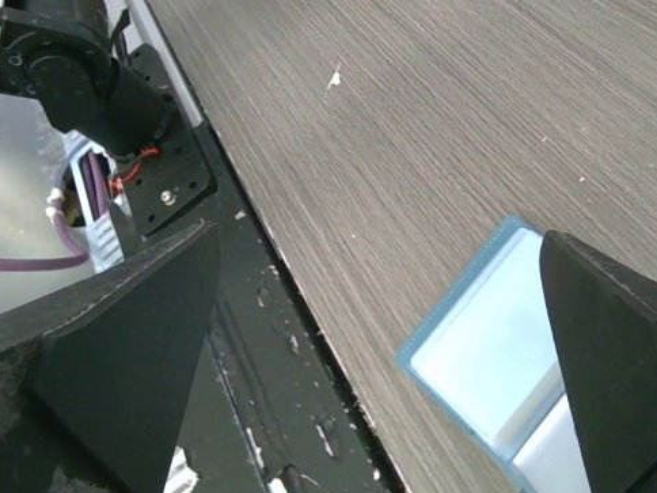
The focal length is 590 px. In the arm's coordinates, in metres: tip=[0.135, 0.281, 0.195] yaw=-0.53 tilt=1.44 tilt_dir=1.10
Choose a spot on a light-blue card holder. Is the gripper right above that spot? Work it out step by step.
Light-blue card holder: at (477, 353)
Where the gripper would land: (520, 377)
Error right in the image ≈ -0.021 m
Error up in the image ≈ 0.013 m
Image right, in the arm's axes = (cos(yaw), sin(yaw)) = (cos(-0.53), sin(-0.53)) = (0.863, -0.506)
Image up, in the arm's axes = (-sin(yaw), cos(yaw)) = (0.506, 0.863)
Move = error right × image right + error up × image up = -0.021 × (0.863, -0.506) + 0.013 × (0.506, 0.863) = (-0.012, 0.022) m
New position = tip + move = (0.135, 0.281) + (-0.012, 0.022) = (0.123, 0.303) m
Length of the move = √((-0.012)² + 0.022²) = 0.025 m
Lined up (within 0.02 m)? 0.025 ≥ 0.02, so no
